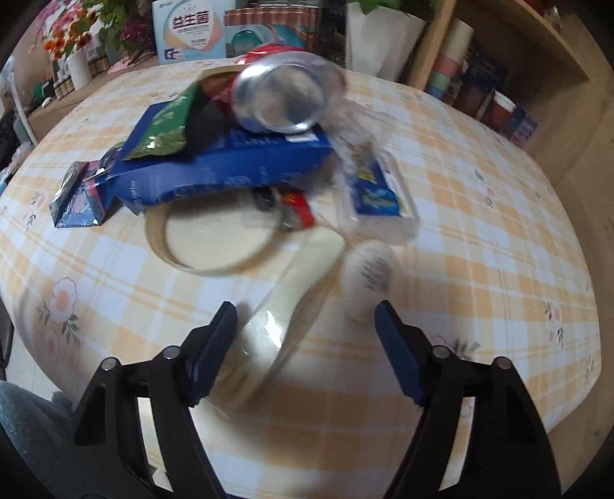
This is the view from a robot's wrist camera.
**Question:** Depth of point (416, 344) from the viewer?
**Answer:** I'd say 77mm.

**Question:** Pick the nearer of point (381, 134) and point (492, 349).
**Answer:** Point (492, 349) is the nearer one.

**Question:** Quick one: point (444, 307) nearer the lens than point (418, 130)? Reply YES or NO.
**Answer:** YES

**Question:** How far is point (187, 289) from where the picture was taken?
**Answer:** Estimated at 128mm.

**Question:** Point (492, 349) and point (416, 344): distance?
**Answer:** About 119mm apart.

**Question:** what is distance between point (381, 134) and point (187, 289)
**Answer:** Approximately 246mm.

